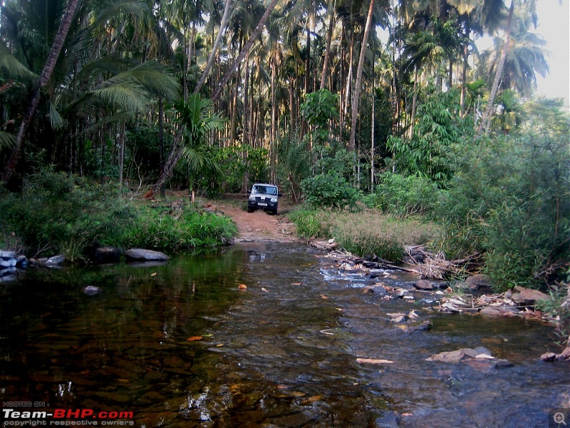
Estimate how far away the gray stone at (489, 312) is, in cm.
743.8
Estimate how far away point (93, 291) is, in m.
8.41
